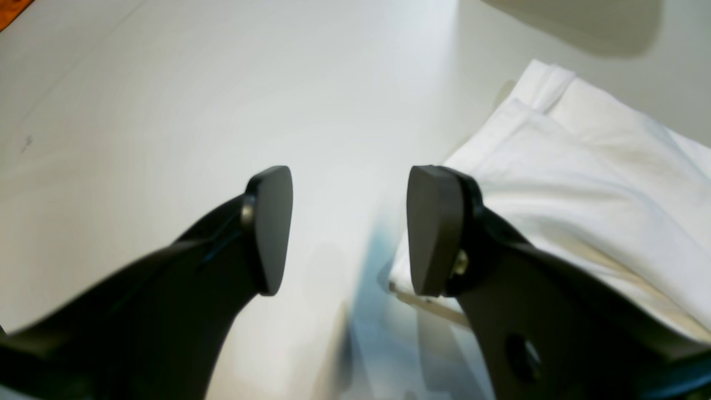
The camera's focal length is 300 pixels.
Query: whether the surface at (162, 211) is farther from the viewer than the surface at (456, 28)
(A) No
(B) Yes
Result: A
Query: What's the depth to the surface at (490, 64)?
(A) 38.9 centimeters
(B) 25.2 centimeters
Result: B
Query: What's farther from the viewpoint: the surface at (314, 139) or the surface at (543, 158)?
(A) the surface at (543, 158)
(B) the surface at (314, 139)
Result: B
